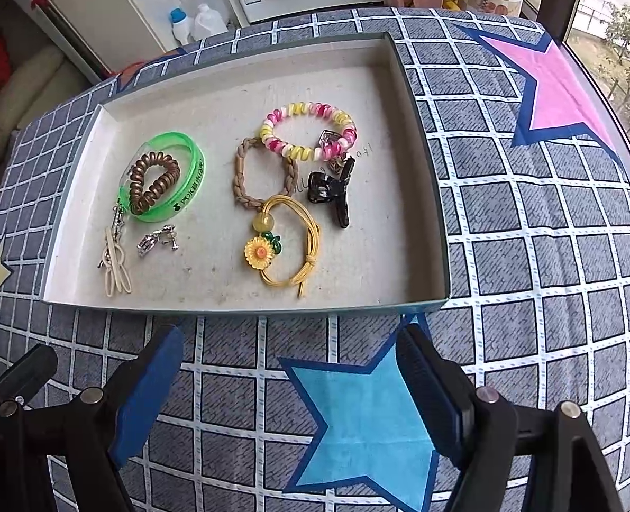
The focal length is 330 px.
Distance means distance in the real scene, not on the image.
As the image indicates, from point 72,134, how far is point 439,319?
1.442ft

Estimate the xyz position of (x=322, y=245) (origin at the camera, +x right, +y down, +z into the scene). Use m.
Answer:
(0.005, -0.007, 0.199)

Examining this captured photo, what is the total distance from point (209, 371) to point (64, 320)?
0.156 m

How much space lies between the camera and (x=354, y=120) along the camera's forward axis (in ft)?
0.733

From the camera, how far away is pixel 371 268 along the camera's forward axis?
18.9cm

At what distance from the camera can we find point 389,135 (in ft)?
0.704

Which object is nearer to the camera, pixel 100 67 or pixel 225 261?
pixel 225 261

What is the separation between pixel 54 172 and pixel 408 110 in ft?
1.263

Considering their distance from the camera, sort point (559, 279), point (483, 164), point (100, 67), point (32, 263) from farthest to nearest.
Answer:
1. point (100, 67)
2. point (32, 263)
3. point (483, 164)
4. point (559, 279)

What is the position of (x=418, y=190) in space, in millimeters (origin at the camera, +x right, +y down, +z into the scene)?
(66, -41, 196)

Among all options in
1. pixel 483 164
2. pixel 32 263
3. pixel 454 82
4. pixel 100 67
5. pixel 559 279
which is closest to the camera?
pixel 559 279

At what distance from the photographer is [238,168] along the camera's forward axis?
0.219m

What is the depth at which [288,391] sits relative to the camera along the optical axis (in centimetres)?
17.9

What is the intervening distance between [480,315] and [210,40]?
369 mm

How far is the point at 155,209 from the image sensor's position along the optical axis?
0.212 meters

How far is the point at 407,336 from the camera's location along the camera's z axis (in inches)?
4.25

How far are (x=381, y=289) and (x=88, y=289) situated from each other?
0.753 feet

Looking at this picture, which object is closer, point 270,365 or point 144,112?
point 270,365

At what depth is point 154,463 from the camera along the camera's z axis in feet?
0.567

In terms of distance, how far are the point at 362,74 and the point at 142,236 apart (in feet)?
0.724

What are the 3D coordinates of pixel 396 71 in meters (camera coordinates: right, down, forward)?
(0.064, -0.136, 0.209)

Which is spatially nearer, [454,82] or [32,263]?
[454,82]

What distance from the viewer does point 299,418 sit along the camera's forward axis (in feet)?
0.566
